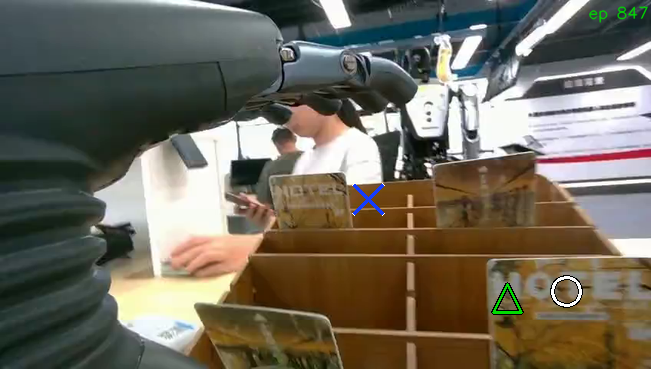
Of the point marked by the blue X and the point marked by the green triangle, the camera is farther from the point marked by the blue X.
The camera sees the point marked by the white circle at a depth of 11.1 centimeters.
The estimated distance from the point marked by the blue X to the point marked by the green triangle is 13.0 centimeters.
